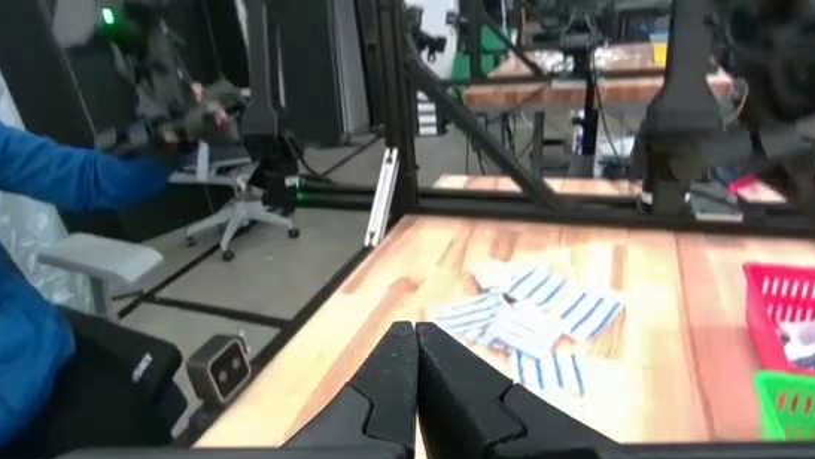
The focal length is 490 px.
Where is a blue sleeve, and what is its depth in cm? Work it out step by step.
Pixel: (79, 179)
Edge pixels: (47, 202), (63, 146)
Size in pixels = sqrt((63 - 47)^2 + (202 - 146)^2) = 58 px
True size: about 8.8 cm
Depth = focal length * true size / size in pixels = 490 * 8.8 / 58 = 74.3 cm
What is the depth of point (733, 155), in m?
0.33
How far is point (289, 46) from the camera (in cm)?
370.1
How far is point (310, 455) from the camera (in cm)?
3.5
